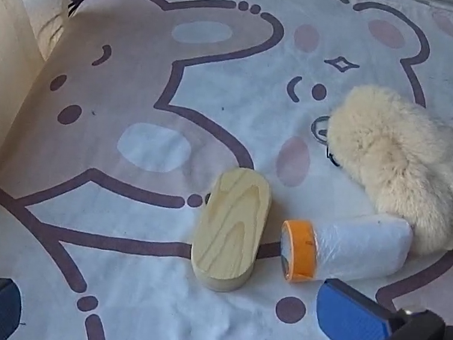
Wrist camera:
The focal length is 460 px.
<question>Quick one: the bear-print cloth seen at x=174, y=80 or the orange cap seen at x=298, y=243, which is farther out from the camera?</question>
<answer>The bear-print cloth is farther.</answer>
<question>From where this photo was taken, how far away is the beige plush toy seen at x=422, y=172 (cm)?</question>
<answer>Estimated at 27.5 cm.</answer>
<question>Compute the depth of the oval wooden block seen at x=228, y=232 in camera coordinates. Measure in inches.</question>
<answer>Its depth is about 12.1 in.</answer>
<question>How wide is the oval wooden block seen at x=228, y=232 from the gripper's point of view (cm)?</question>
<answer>4.3 cm, roughly.</answer>
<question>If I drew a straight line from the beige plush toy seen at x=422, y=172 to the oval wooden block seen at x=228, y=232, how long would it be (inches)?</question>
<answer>They're about 5.4 in apart.</answer>
